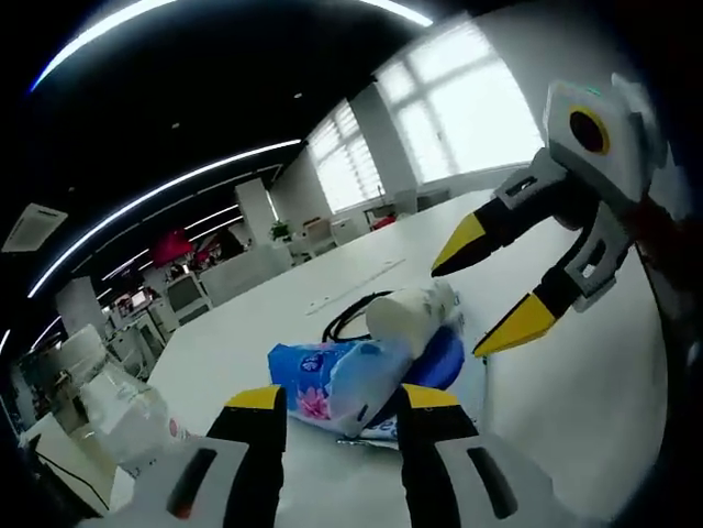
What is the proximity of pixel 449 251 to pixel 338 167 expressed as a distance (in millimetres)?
4349

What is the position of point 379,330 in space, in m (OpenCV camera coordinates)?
(0.032, 0.048, 0.221)

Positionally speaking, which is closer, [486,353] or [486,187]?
[486,353]

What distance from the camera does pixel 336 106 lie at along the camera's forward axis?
10.477 ft

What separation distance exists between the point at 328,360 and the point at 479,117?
8.715ft

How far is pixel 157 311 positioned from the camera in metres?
2.790

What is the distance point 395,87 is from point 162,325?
4.853m

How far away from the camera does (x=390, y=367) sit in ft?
0.589

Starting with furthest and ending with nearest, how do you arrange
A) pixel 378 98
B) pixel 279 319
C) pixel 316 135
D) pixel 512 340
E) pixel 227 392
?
1. pixel 316 135
2. pixel 378 98
3. pixel 279 319
4. pixel 227 392
5. pixel 512 340

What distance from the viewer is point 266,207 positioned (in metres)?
5.436

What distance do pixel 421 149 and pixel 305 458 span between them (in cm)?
308.8

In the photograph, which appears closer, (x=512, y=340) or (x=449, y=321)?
(x=512, y=340)

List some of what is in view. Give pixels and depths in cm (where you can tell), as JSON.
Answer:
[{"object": "clear plastic bottle", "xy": [120, 411]}, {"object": "white table", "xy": [571, 385]}, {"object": "black cable", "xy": [349, 312]}, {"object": "blue flower-printed soft packet", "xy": [330, 380], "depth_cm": 15.2}]

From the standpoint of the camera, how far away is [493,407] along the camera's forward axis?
0.450 ft

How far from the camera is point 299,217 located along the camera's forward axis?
5661mm

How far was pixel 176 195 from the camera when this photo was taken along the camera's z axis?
3601mm

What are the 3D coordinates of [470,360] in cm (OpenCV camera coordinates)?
(11.1, 7.1, 17.8)

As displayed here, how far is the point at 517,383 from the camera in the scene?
0.473 ft
